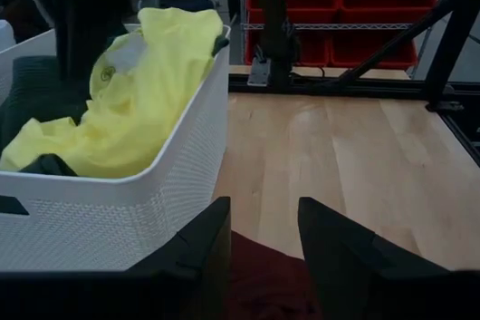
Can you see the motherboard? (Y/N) N
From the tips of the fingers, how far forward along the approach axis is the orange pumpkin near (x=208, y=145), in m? Orange pumpkin not visible
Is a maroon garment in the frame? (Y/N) Y
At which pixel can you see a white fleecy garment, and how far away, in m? Not in the image
